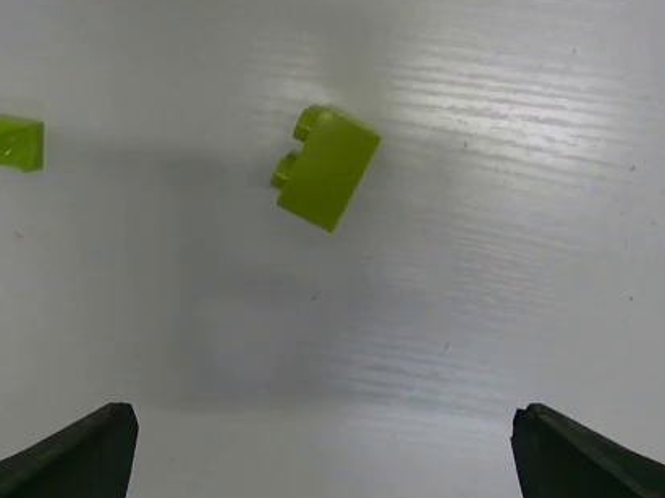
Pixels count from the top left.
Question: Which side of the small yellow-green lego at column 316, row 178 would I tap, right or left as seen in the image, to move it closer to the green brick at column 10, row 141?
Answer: Right.

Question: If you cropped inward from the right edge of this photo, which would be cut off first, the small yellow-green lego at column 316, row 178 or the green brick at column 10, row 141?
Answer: The small yellow-green lego.

